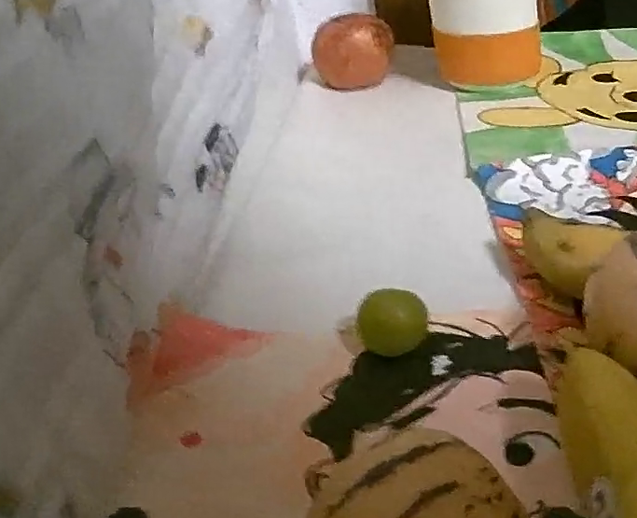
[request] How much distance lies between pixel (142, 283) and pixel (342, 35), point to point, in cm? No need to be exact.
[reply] About 36 centimeters.
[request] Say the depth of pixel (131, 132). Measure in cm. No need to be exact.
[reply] The camera is 19 centimeters from pixel (131, 132).
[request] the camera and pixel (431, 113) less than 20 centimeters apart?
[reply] No.
